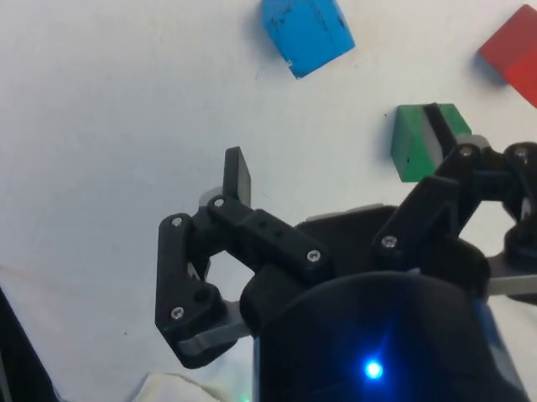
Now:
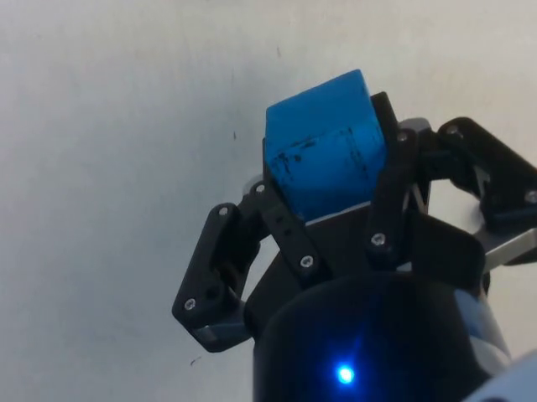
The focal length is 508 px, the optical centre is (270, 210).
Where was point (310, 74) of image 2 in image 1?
out of view
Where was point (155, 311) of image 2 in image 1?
[157, 164]
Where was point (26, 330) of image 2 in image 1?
[32, 181]
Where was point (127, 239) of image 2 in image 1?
[128, 85]
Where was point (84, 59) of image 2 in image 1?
out of view
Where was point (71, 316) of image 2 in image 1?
[75, 168]
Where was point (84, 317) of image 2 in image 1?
[88, 169]
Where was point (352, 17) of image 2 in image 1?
out of view
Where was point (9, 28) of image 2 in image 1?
out of view
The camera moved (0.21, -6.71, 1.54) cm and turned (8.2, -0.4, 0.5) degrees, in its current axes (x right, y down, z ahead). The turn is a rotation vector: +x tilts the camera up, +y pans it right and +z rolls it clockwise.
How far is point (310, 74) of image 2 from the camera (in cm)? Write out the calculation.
In image 1: out of view, so can't triangulate
Depth by eye ≈ 35.9 cm
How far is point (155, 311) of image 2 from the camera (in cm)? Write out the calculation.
In image 1: (157, 164)
Lens distortion: small
Without the rotation = (157, 164) rotated by (-8.2, 0.4, -0.5) degrees = (161, 238)
Shift in y = 238 − 311 = -73 px
Pixels from centre = 238 − 210 = 28 px
Depth = (focal length × move down − pixels from centre × move ahead) / shift = (508 × (-6.71) − 28 × 1.54) / (-73) = (-3408.68 − 43.12) / (-73) = -3451.8 / (-73) = 47.3 cm
